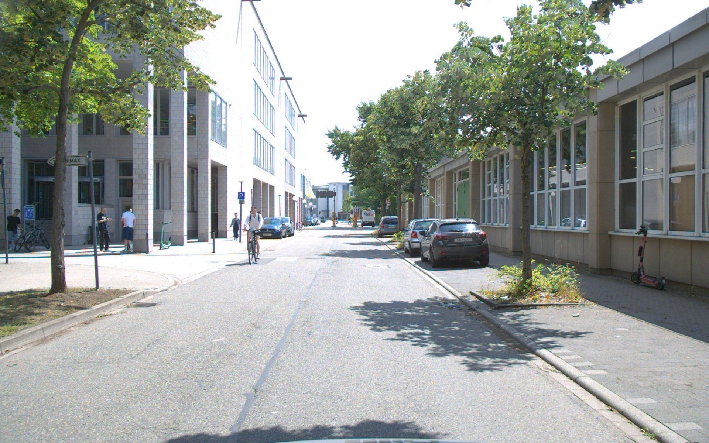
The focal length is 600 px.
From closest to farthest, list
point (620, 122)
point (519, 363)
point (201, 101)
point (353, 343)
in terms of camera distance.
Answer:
point (519, 363)
point (353, 343)
point (620, 122)
point (201, 101)

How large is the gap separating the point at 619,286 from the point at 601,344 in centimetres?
595

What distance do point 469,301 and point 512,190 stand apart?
12.4m

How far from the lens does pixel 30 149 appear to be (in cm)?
3521

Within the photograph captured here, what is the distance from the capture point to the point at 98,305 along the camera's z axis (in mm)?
10026

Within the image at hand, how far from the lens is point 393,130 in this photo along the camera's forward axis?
101 feet

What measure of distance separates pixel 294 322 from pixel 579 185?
11.7 metres

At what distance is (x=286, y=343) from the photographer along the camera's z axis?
722cm

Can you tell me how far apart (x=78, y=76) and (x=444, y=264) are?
1166 cm

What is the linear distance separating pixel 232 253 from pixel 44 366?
19.2m

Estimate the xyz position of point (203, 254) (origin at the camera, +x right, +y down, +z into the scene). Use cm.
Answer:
(-654, 144, 2482)

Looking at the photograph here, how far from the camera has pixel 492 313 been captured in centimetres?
973

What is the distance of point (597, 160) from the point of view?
15.1 meters

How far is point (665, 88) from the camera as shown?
1534 cm

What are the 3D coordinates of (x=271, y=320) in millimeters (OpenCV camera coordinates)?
(-1320, 1460, 8877)

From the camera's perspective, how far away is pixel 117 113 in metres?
13.1

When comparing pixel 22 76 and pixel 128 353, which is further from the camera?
pixel 22 76

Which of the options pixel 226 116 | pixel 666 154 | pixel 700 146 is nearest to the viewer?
pixel 700 146

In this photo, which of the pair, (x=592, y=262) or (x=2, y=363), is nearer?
(x=2, y=363)

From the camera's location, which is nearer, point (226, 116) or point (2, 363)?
point (2, 363)

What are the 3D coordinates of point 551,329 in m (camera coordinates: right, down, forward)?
(2.65, 1.47, 8.26)

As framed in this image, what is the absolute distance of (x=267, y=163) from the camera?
205ft

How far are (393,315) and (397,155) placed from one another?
1967cm
